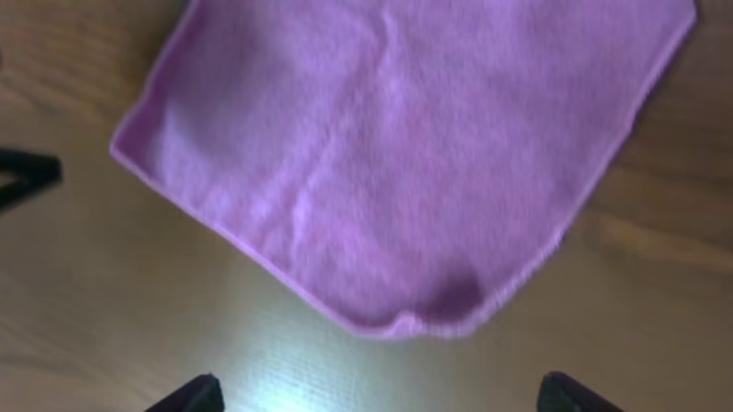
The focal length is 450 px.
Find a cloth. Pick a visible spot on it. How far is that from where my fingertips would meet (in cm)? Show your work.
Where the fingertips would meet: at (373, 409), depth ≈ 9.5 cm
Cloth: at (383, 135), depth ≈ 27.7 cm
Ahead = object depth - fingertip depth = 27.7 - 9.5 = 18.2 cm
Right of the fingertips ≈ 0.6 cm
Down from the fingertips ≈ -10.3 cm
Total distance = √(ahead² + right² + down²) = √(18.2² + 0.6² + (-10.3)²) = 20.9 cm
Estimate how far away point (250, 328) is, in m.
0.290
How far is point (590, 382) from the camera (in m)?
0.240
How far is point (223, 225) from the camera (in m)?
0.299
